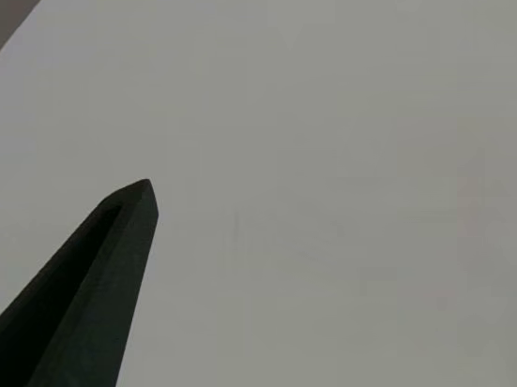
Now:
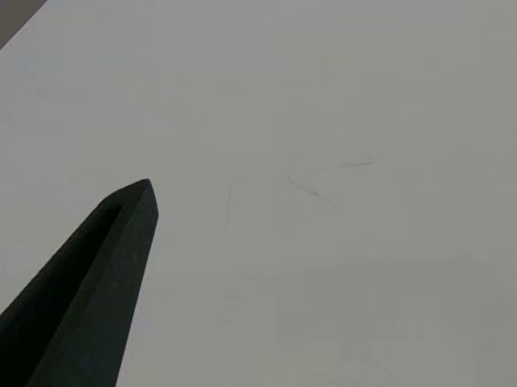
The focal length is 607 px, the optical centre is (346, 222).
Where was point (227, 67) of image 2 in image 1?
[231, 73]
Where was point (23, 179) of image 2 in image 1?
[33, 193]
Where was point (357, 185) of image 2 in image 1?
[361, 205]
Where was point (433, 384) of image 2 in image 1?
out of view
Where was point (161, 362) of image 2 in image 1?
out of view
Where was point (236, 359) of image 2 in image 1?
out of view
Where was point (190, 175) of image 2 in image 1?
[198, 192]
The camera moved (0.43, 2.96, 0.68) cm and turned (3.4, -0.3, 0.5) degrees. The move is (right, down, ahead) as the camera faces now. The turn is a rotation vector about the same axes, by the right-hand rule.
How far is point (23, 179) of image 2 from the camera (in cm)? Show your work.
Match in image 1: (33, 193)
Lens distortion: small
Corrected for the turn = (33, 193) rotated by (-3.4, 0.3, -0.5) degrees = (37, 232)
Disparity in y = 232 - 179 = 53 px
Pixels from centre = 232 - 222 = 10 px
Depth = (focal length * move down - pixels from centre * move ahead) / disparity = (607 * 2.96 - 10 * 0.68) / 53 = (1796.72 - 6.8) / 53 = 1789.92 / 53 = 33.8 cm
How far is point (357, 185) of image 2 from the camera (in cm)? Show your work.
Match in image 1: (361, 205)
Lens distortion: small
Corrected for the turn = (361, 205) rotated by (-3.4, 0.3, -0.5) degrees = (364, 241)
Disparity in y = 241 - 185 = 56 px
Pixels from centre = 241 - 222 = 19 px
Depth = (focal length * move down - pixels from centre * move ahead) / disparity = (607 * 2.96 - 19 * 0.68) / 56 = (1796.72 - 12.92) / 56 = 1783.8 / 56 = 31.9 cm
